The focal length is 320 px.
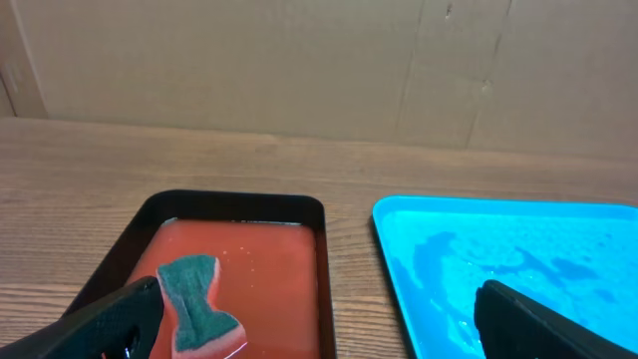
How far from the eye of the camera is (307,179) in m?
0.485

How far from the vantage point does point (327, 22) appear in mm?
529

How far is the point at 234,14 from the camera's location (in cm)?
52.2

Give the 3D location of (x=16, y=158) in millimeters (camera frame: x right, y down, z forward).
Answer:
(-446, -33, 471)

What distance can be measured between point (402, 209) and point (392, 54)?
28.7cm

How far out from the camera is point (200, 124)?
0.612 metres

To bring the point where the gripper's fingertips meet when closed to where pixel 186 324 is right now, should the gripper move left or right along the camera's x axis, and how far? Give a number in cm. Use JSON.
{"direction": "left", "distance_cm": 9.4}

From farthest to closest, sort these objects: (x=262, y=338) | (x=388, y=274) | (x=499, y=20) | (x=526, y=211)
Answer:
(x=499, y=20) > (x=526, y=211) > (x=388, y=274) > (x=262, y=338)

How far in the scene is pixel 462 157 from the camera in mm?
597

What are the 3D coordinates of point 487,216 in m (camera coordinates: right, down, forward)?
(0.224, 0.048, 0.430)

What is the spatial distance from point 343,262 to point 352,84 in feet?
1.156

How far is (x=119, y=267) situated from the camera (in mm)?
279

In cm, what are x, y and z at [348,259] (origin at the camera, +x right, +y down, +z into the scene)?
(3.0, 8.4, 34.5)

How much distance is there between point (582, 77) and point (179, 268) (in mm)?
713

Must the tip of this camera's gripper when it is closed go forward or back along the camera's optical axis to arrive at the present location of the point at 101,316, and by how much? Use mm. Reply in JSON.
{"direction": "back", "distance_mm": 26}

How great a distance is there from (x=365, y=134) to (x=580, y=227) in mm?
360

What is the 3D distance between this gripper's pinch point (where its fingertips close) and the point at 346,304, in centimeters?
21.7

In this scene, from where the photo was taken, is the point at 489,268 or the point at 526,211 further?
the point at 526,211

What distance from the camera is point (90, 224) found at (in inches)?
14.15

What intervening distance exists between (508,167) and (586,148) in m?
0.214

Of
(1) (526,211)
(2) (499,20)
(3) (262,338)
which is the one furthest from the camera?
(2) (499,20)

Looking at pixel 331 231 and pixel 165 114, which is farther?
pixel 165 114

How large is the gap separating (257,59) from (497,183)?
45.0 cm

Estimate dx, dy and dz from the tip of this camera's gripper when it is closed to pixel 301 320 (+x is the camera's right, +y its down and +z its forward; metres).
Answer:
(-0.014, 0.085, 0.178)

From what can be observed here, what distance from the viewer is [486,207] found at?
0.436m

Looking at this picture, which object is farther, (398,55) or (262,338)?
(398,55)

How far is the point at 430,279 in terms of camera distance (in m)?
0.324
